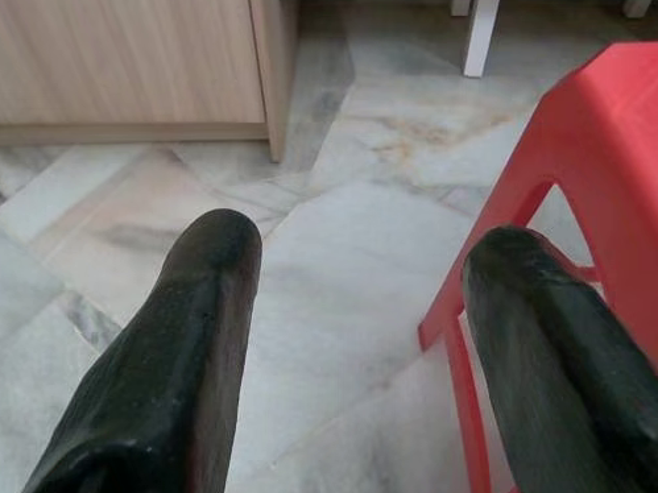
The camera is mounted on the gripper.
Q: Give me the depth of the point at <322, 376>.
A: 68.6 cm
Q: Say which is more distant from the camera: the point at <280, 484> or the point at <640, 145>.
A: the point at <280, 484>
Q: What is the distance between the point at <640, 145> and the point at <280, 484>, measured point to point?
A: 50.7 cm
